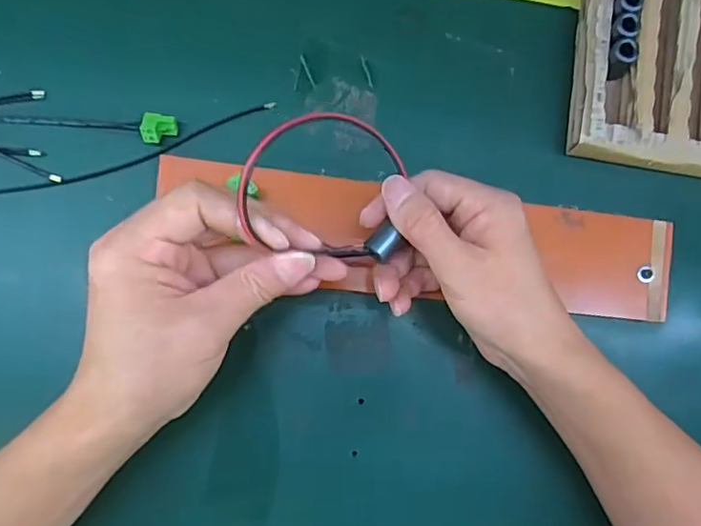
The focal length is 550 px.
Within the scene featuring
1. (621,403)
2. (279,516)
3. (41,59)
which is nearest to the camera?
(621,403)

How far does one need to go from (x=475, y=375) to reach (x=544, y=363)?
0.07 meters

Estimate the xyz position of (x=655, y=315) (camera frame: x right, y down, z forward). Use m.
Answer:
(0.217, 0.038, 0.362)

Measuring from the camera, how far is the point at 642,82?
1.174ft

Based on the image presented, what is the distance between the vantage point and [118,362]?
0.27m

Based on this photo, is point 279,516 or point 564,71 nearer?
point 279,516

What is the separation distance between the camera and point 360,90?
387 mm

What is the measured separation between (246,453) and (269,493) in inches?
1.16

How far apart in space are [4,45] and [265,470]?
30.5cm

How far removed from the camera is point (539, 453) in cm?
34.0

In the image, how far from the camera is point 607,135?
1.187ft

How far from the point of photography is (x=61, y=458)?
0.28m

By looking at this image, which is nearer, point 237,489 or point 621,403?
point 621,403

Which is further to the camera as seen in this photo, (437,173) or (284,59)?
(284,59)

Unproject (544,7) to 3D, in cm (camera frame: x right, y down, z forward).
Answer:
(14.1, -18.1, 39.8)

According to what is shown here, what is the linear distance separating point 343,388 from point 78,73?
257mm

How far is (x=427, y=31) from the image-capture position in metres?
0.39

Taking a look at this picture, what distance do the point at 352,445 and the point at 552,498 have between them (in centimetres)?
13.7

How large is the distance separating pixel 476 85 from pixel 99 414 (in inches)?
12.00

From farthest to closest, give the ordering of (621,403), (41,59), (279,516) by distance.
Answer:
(41,59) > (279,516) > (621,403)

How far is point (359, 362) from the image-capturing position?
368 millimetres

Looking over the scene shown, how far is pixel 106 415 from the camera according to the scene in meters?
0.27

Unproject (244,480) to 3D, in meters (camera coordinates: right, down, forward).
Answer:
(-0.065, 0.141, 0.355)
